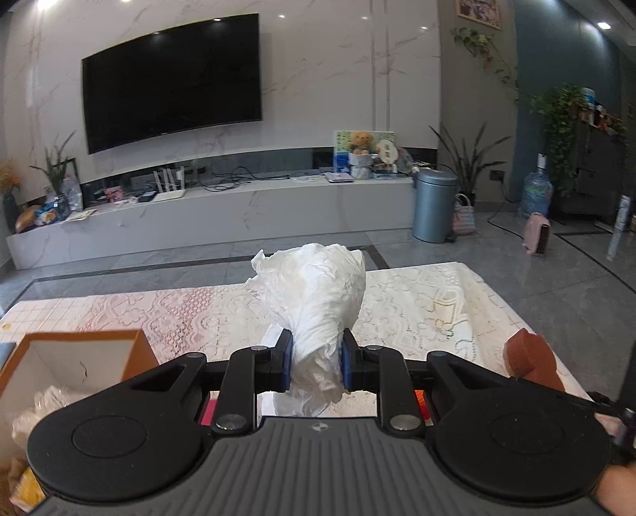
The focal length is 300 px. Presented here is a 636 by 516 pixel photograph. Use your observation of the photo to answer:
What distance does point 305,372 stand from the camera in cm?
12.4

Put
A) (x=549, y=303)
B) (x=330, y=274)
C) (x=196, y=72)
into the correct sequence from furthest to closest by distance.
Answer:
(x=196, y=72)
(x=549, y=303)
(x=330, y=274)

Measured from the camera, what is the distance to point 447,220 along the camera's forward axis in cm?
151.1

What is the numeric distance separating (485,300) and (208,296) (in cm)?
49.3

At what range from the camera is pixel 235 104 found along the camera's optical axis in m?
1.375

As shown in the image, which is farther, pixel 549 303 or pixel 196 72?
pixel 196 72

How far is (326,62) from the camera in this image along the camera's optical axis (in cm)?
140.6

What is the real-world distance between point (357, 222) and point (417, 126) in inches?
29.63

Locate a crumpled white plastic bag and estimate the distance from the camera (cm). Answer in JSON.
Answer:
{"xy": [313, 294], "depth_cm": 14.8}

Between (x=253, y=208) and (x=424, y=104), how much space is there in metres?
1.238

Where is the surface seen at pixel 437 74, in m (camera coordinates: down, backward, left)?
(-1.215, -1.493, -0.746)

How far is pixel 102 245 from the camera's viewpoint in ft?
4.808

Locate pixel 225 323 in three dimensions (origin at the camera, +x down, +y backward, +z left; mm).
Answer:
(89, -433, 144)

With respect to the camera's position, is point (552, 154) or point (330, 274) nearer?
point (330, 274)

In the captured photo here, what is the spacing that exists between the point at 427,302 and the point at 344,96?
1482 mm

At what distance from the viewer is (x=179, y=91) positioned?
50.18 inches

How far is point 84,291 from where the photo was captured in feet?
3.880

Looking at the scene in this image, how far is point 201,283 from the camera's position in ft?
4.110
